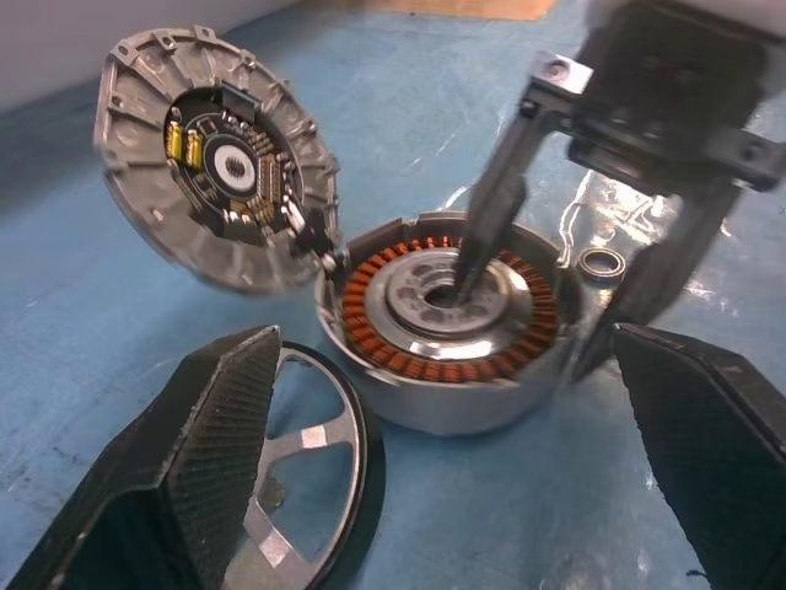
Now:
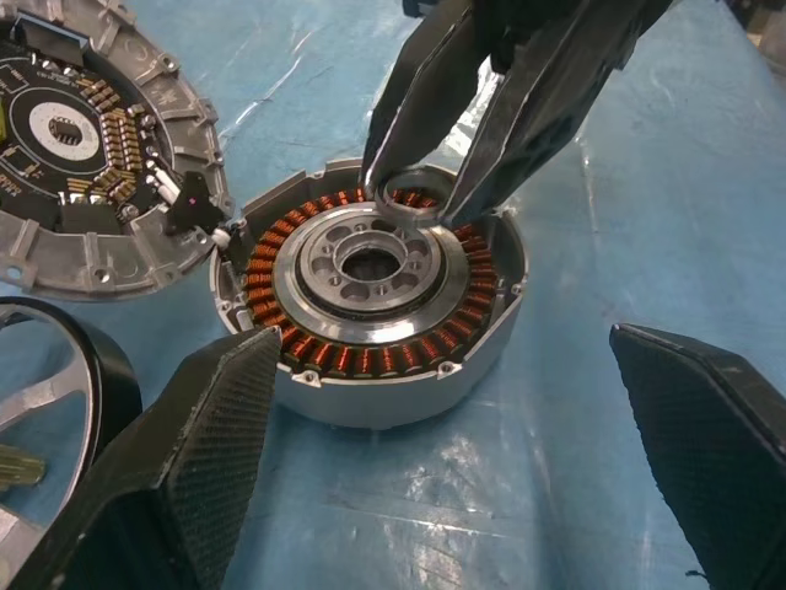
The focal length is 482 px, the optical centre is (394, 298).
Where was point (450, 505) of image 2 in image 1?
out of view
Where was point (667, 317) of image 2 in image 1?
out of view
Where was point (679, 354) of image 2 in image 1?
on the gripper
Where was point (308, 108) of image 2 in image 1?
hidden
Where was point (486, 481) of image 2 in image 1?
out of view
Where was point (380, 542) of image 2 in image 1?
out of view
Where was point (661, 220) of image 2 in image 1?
out of view
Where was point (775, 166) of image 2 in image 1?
out of view
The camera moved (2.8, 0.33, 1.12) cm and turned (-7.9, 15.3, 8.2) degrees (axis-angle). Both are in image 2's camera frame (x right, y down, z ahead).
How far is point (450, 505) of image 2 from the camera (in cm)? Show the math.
Same point in image 1: out of view, so can't triangulate
Estimated depth ≈ 12.9 cm
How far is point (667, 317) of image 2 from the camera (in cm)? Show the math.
Same point in image 1: out of view, so can't triangulate
Estimated depth ≈ 16.9 cm
